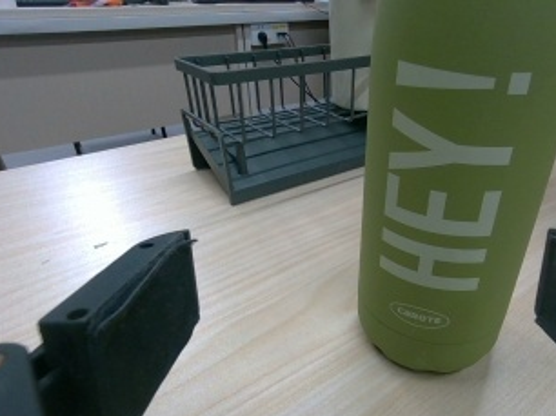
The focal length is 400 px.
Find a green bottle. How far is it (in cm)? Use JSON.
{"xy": [458, 182], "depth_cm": 12.6}
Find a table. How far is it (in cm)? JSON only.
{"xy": [251, 300], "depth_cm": 22.2}
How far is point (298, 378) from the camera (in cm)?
17.7
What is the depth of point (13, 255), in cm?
25.9
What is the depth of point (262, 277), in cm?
24.1
